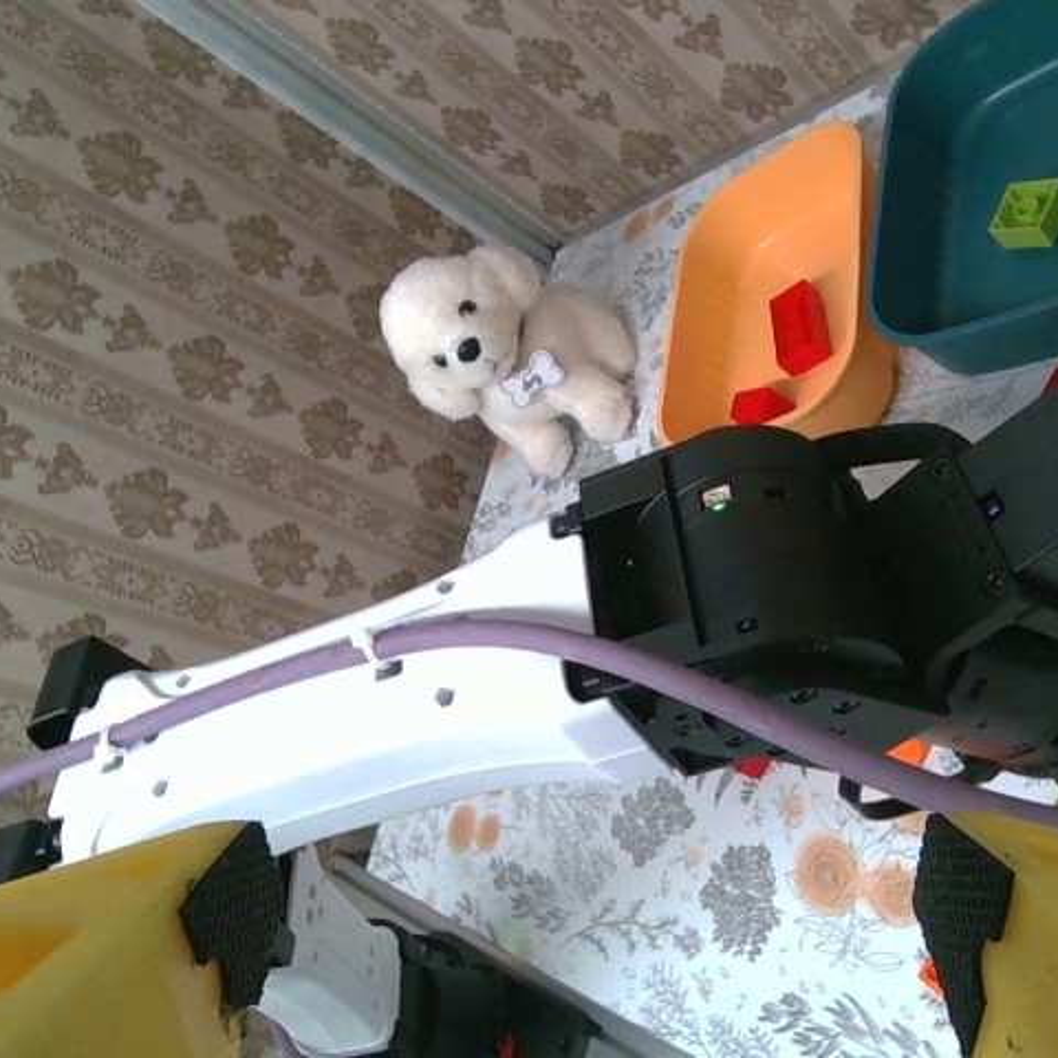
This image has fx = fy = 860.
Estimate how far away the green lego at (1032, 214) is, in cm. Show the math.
True size ~ 4.0 cm
Edge pixels: (1032, 181), (1032, 250)
Apparent size = 250 - 181 = 69 px
Distance = focal length * true size / apparent size = 860 * 4.0 / 69 = 49.9 cm
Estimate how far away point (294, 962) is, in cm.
37.3
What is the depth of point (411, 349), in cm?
70.9
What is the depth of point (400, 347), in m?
0.715
